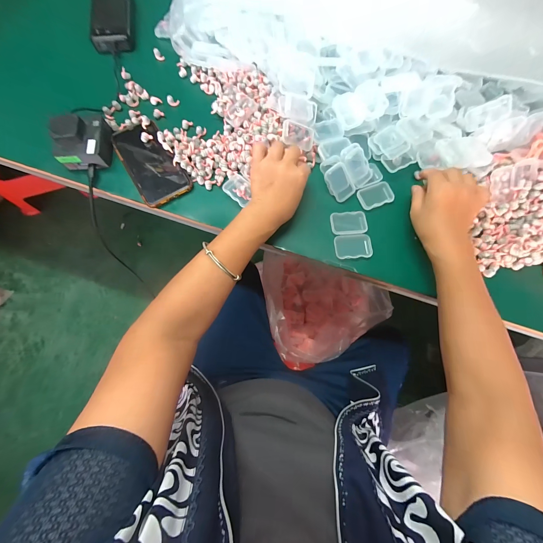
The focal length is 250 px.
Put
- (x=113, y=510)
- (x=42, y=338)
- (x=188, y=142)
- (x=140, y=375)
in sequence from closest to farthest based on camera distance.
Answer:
(x=113, y=510), (x=140, y=375), (x=188, y=142), (x=42, y=338)

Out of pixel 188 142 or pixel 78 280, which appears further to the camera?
pixel 78 280

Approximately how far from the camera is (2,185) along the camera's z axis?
0.918 meters

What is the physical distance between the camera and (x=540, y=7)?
1.227 ft

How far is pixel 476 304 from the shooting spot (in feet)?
0.967

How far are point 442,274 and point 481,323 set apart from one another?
0.069 meters

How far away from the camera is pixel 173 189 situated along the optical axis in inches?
15.40

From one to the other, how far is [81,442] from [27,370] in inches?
51.12

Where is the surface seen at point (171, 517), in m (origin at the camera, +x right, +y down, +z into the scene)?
(-0.068, 0.167, 0.167)

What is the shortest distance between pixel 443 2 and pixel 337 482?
723 mm

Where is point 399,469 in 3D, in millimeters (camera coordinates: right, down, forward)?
(143, 221, 274)

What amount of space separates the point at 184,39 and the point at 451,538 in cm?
74.4

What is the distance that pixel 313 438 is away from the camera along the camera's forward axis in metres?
0.309

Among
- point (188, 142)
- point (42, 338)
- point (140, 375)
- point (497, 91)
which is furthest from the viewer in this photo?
point (42, 338)

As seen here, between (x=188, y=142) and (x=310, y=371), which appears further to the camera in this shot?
(x=310, y=371)

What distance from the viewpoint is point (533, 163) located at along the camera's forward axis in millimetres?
376

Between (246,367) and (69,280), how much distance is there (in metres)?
1.037

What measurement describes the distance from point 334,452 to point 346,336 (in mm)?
319

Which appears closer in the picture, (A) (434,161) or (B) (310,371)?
(A) (434,161)

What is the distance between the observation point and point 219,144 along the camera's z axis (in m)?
0.405

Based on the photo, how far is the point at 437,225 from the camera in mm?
326

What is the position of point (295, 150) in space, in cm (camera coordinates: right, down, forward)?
(3.3, -17.0, 34.5)

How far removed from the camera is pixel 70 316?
3.488 feet
